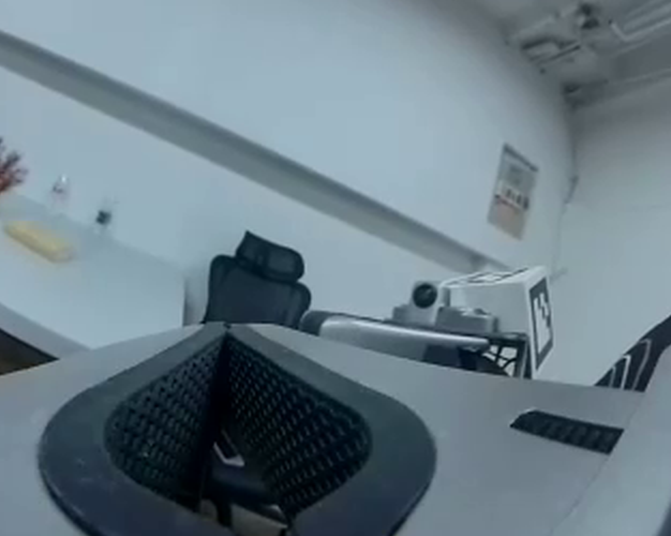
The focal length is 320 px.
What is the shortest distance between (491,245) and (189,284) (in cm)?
185.9

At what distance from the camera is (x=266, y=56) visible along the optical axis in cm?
130.8

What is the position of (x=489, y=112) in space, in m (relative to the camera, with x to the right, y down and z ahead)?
(1.061, -0.925, 2.005)

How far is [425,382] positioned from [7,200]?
5.301 ft

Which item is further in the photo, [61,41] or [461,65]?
[461,65]

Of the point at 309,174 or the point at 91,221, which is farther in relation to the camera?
the point at 309,174

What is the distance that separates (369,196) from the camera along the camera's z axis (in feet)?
5.572

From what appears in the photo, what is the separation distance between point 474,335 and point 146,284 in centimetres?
110.7

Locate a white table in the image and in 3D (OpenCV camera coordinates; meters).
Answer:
[84, 303], at (-0.599, 0.127, 0.665)

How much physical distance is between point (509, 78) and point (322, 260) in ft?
5.972

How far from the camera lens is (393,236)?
197.3 centimetres

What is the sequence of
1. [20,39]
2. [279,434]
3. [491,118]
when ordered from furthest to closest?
1. [491,118]
2. [20,39]
3. [279,434]

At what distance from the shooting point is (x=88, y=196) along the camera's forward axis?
1.211 meters

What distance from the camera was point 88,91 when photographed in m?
1.080

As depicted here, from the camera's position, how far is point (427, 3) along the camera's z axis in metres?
1.657

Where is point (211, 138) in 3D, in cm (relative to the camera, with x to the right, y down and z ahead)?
(-58.6, -62.3, 141.1)

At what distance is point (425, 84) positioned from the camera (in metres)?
1.736

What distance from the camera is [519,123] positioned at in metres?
2.163
